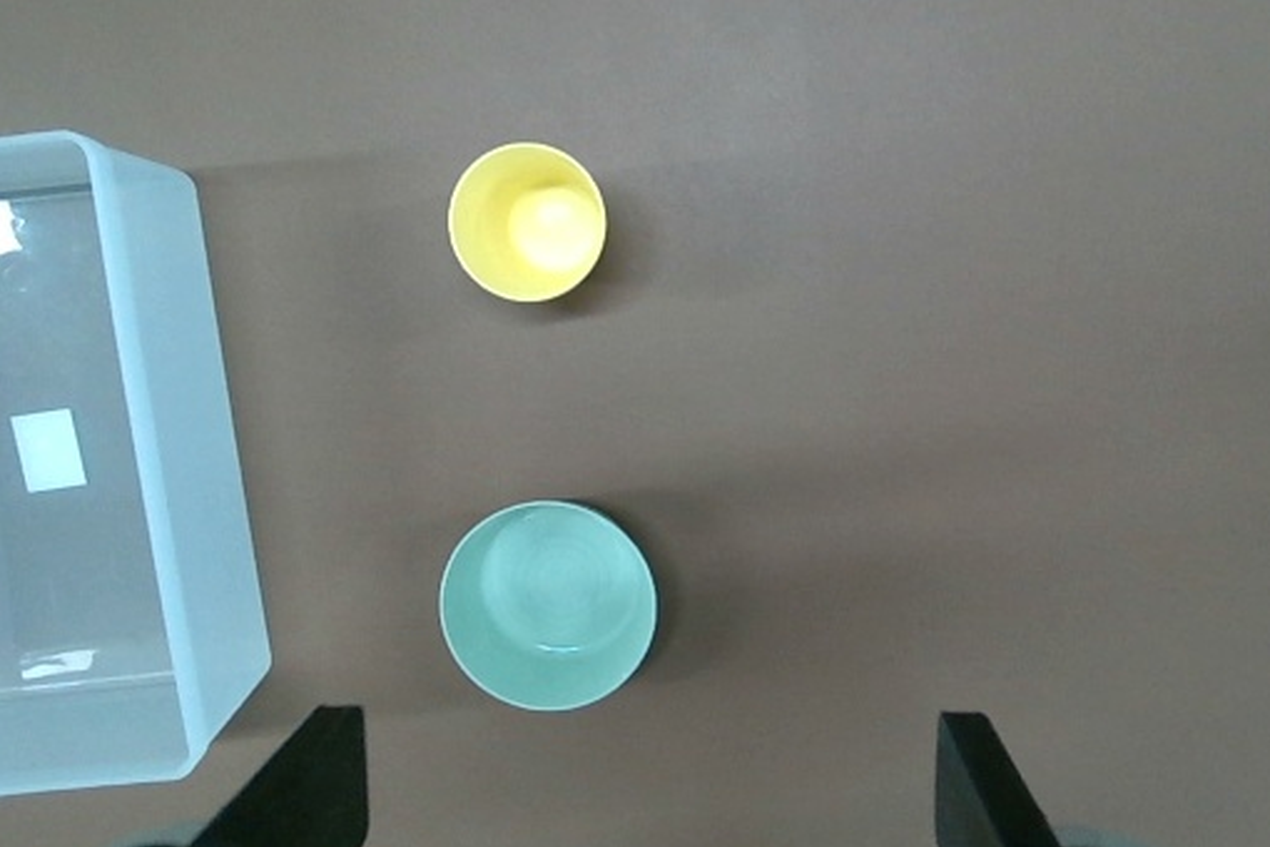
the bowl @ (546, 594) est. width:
12.3 cm
